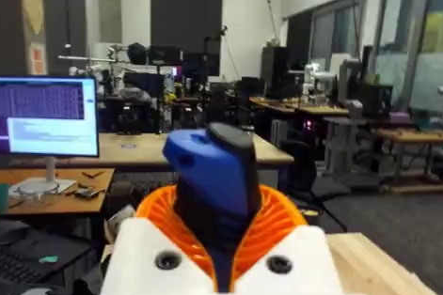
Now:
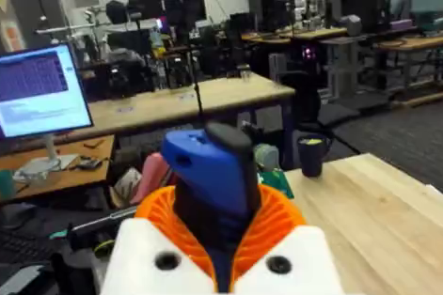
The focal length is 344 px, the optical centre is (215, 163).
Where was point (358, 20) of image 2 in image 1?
[361, 105]
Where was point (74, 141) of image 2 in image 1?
[74, 167]
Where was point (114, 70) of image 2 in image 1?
[126, 107]
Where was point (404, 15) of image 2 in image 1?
[403, 109]
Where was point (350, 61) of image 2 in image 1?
[347, 141]
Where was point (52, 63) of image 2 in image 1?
[75, 92]
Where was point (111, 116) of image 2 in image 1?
[114, 149]
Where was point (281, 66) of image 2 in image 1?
[282, 133]
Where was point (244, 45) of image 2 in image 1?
[250, 107]
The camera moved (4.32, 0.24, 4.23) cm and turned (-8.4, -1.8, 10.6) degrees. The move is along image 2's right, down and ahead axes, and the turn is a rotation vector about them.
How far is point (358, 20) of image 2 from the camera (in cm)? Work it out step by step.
In image 1: (361, 105)
Lens distortion: small
Corrected for the turn = (361, 105) rotated by (8.4, 1.8, -10.6) degrees = (362, 22)
Shift in x = 362 - 358 = 4 px, too small to triangulate
Depth ≈ 382.8 cm
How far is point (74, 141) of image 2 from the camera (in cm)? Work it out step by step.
In image 1: (74, 167)
Lens distortion: small
Corrected for the turn = (74, 167) rotated by (8.4, 1.8, -10.6) degrees = (84, 142)
Shift in x = 84 - 74 = 10 px
Pixels from centre = 84 - 215 = -131 px
Depth = (focal length × move right - pixels from centre × move ahead) / shift = (344 × 4.32 - (-131) × 4.23) / 10 = (1486.08 - (-554.13)) / 10 = 2040.21 / 10 = 204.0 cm
